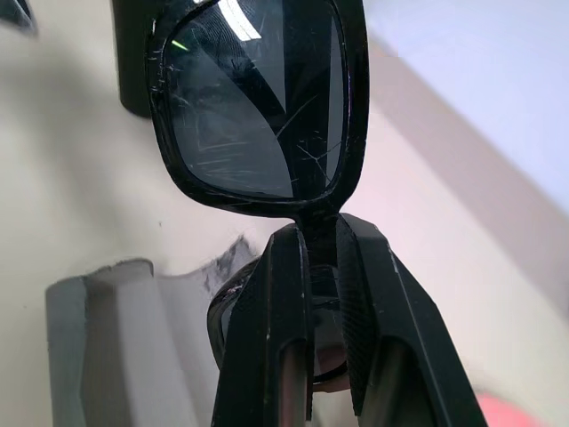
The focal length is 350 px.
Prompt: For this photo, is the spot at pixel (492, 225) or the spot at pixel (128, 329) closer to the camera? Answer in a sentence.
Response: Of the spot at pixel (492, 225) and the spot at pixel (128, 329), nearest the camera position is the spot at pixel (128, 329).

Prompt: Estimate the real-world distance between the spot at pixel (476, 213) and the spot at pixel (284, 20). Give it in cm. Answer in a sentence.
Response: A straight line from the spot at pixel (476, 213) to the spot at pixel (284, 20) would be 40.5cm long.

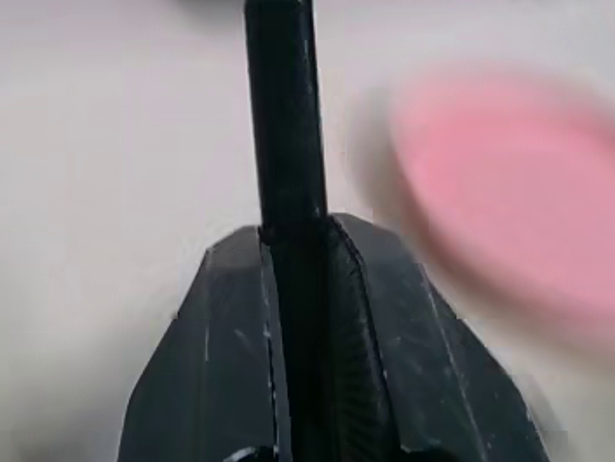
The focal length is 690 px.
Prompt: For this photo, is the spot at pixel (443, 243) or the spot at pixel (328, 309) closer to the camera? Answer in a sentence.
Response: Of the spot at pixel (443, 243) and the spot at pixel (328, 309), nearest the camera position is the spot at pixel (328, 309).

Prompt: Estimate the real-world distance between the spot at pixel (441, 353) and the spot at pixel (528, 203). Give it in cm. Answer in a sentence.
Response: A straight line from the spot at pixel (441, 353) to the spot at pixel (528, 203) would be 34.1cm long.

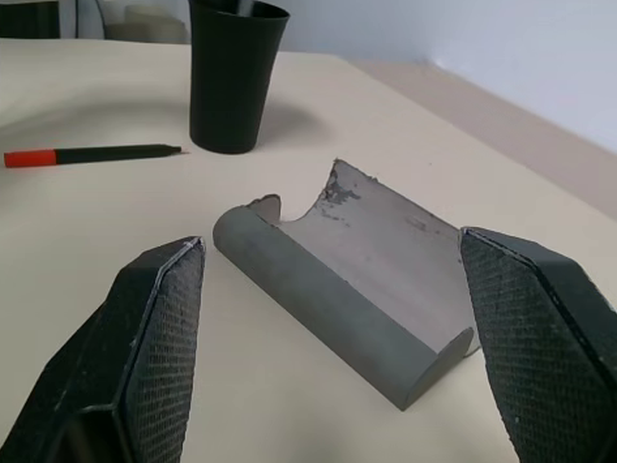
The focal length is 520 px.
Prompt: For this photo, is the spot at pixel (315, 144) or the spot at pixel (180, 168) closer to the camera? Answer in a sentence.
Response: Of the spot at pixel (315, 144) and the spot at pixel (180, 168), nearest the camera position is the spot at pixel (180, 168).

Prompt: Estimate the real-world distance between the spot at pixel (288, 397) and the spot at pixel (315, 144). Give it in cm. Answer in a sentence.
Response: A straight line from the spot at pixel (288, 397) to the spot at pixel (315, 144) would be 30.3cm long.

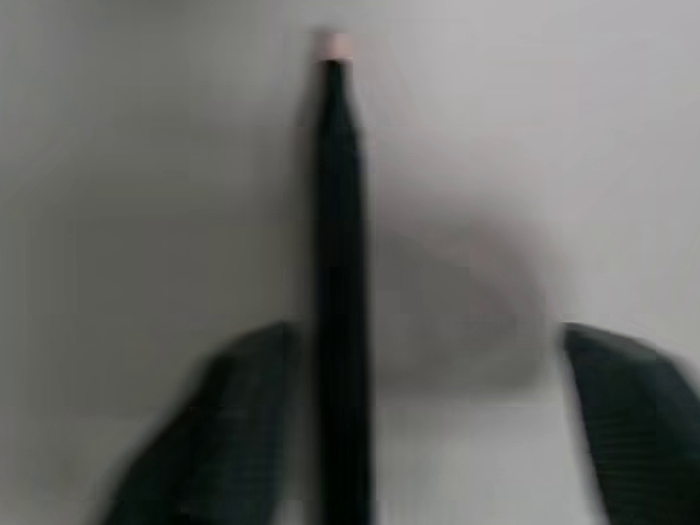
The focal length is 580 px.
Prompt: Estimate the real-world distance between the spot at pixel (493, 239) and the spot at pixel (304, 203). Give it in cm. Answer in a sentence.
Response: A straight line from the spot at pixel (493, 239) to the spot at pixel (304, 203) would be 3.5cm long.

